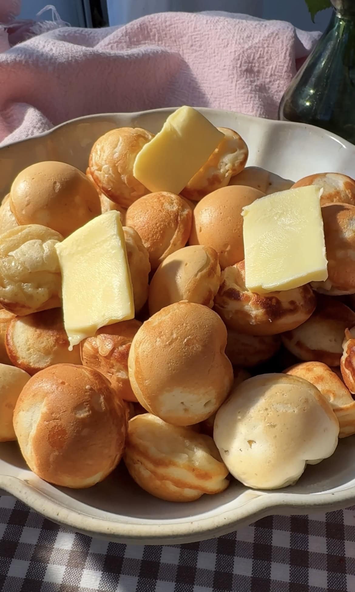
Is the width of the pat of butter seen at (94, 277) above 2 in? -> No.
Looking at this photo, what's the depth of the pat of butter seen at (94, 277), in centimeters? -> Roughly 29.2 cm.
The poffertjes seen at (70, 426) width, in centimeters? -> Roughly 3.6 cm.
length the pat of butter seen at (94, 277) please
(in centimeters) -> Roughly 4.4 cm.
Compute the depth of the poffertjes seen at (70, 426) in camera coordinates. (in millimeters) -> Roughly 255 mm.
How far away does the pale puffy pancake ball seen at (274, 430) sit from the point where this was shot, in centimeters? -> Roughly 25.7 cm.
